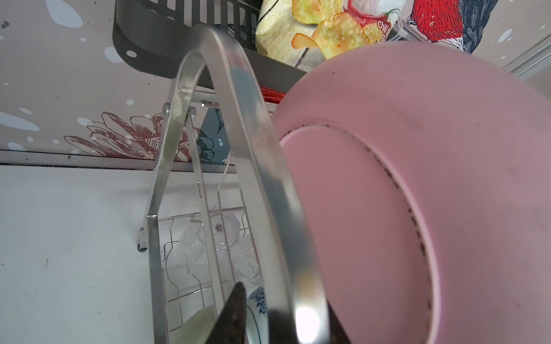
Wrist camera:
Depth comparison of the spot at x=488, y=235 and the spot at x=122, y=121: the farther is the spot at x=122, y=121.
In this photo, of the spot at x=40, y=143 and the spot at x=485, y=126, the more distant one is the spot at x=40, y=143.
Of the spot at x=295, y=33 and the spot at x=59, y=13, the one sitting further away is the spot at x=59, y=13.
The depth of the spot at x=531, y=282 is 6.6 centimetres.
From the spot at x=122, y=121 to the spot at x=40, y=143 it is 13.8 centimetres.
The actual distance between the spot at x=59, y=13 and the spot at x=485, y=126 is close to 39.9 centimetres.
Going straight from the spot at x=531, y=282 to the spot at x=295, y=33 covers 20.8 centimetres.
